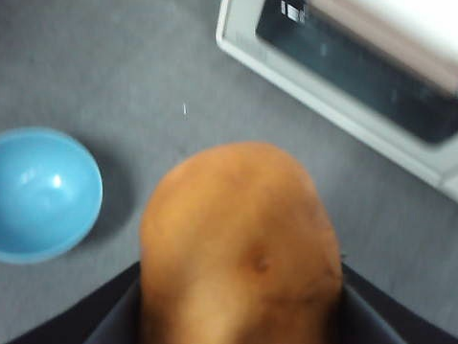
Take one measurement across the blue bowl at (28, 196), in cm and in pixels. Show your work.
Real size ≈ 12.2 cm
Edges: (27, 128), (27, 263)
Apparent size = 263 − 128 = 135 px
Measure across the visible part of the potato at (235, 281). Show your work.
Real size ≈ 5.1 cm
Edges: (141, 281), (341, 281)
Apparent size = 341 − 141 = 200 px
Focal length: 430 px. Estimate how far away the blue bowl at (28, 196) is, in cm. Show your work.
Depth = focal length × real size ÷ apparent size = 430 × 12.2 ÷ 135 = 38.9 cm
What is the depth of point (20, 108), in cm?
45.3
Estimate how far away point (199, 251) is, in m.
0.094
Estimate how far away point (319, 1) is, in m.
0.332
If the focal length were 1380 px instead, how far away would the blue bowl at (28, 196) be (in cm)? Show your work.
Depth = focal length × real size ÷ apparent size = 1380 × 12.2 ÷ 135 = 124.7 cm
